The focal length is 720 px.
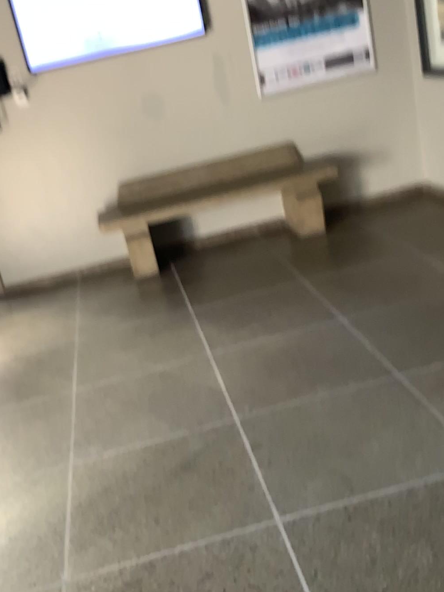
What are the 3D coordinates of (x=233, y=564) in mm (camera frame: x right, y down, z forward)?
(34, 787, 2128)

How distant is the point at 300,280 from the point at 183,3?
217 cm

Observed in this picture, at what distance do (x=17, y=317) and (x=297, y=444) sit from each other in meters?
2.67

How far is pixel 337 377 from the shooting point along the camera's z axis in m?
3.04

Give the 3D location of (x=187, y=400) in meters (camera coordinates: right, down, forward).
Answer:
(-0.15, 0.45, 3.10)

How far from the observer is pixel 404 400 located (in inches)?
109

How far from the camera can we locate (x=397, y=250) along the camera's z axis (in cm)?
437

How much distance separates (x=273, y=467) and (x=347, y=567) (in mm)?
551

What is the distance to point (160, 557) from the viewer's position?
2.21m

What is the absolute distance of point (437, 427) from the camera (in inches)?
101

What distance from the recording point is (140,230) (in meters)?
4.90

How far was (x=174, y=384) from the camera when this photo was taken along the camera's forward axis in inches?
129

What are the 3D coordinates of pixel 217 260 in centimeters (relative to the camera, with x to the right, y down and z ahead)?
(-3, -24, 491)

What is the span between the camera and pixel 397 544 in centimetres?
207

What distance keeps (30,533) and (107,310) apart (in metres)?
2.13

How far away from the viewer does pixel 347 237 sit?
4819mm

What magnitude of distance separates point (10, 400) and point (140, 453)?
3.29ft
